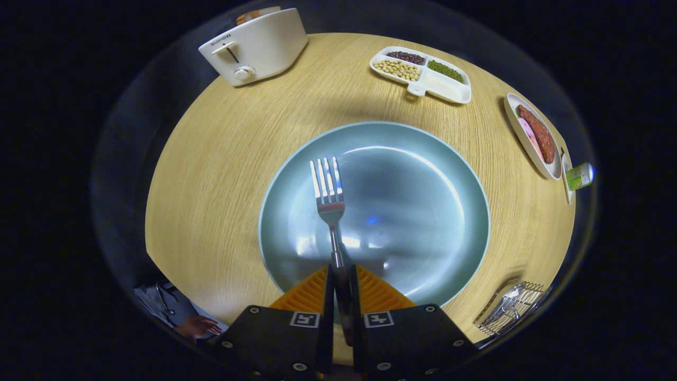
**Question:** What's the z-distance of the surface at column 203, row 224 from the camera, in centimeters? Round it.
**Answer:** 18 centimeters

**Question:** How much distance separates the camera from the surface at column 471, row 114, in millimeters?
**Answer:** 172 millimeters

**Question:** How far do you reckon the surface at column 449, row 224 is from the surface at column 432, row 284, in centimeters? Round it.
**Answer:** 7 centimeters

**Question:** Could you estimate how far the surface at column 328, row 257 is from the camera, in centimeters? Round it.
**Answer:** 15 centimeters

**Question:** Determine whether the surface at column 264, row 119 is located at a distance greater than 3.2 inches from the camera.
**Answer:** Yep

